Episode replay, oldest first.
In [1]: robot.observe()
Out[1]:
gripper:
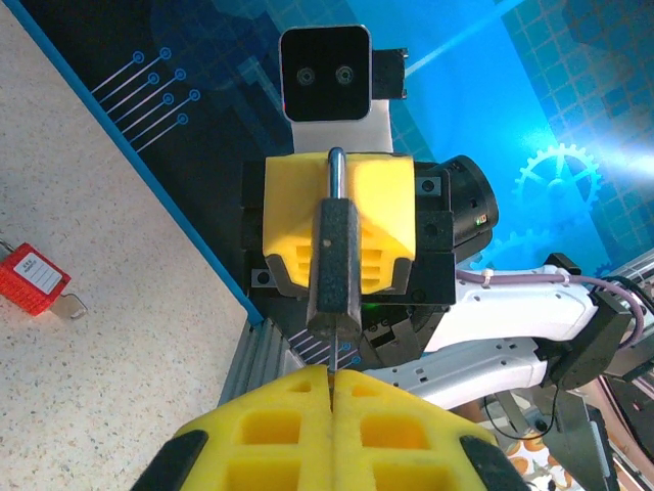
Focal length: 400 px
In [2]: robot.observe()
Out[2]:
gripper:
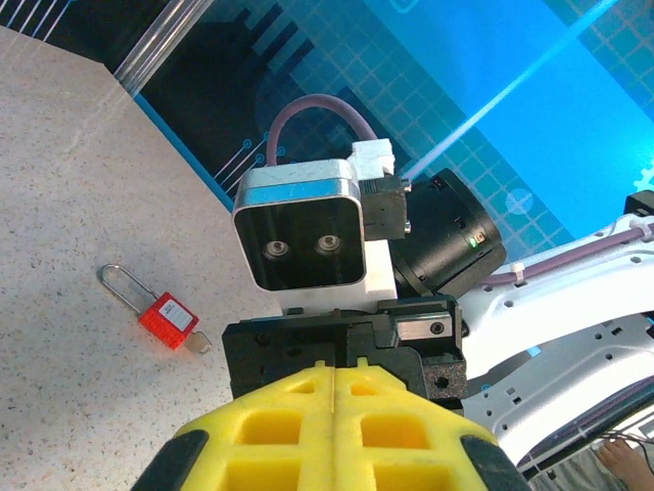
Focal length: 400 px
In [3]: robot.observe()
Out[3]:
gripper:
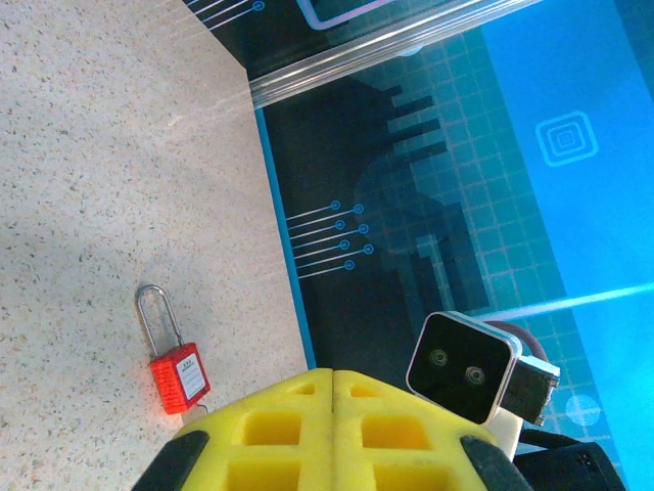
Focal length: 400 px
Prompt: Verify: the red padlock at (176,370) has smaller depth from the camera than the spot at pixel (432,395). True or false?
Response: False.

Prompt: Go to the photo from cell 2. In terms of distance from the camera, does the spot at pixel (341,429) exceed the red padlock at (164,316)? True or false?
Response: False.

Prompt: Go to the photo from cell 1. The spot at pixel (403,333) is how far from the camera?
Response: 11.1 inches.

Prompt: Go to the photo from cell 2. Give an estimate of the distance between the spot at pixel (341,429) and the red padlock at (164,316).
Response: 13.8 inches.

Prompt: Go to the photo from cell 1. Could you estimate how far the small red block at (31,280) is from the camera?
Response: 11.8 inches.

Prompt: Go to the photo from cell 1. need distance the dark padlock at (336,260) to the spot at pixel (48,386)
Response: 11.9 inches.

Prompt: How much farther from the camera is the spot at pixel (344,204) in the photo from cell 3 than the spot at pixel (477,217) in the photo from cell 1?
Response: 17.7 inches.

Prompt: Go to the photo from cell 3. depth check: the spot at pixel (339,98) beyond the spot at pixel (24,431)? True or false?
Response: True.

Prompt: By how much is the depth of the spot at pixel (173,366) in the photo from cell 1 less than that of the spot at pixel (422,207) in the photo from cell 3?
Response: 9.8 inches.

